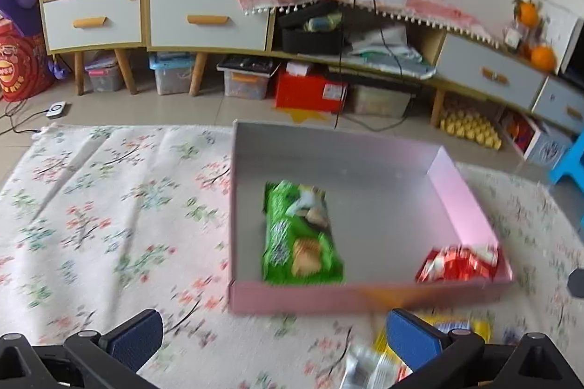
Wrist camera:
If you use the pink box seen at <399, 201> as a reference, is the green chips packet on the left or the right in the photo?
left
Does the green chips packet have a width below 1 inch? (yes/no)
no
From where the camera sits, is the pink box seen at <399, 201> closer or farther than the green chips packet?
farther
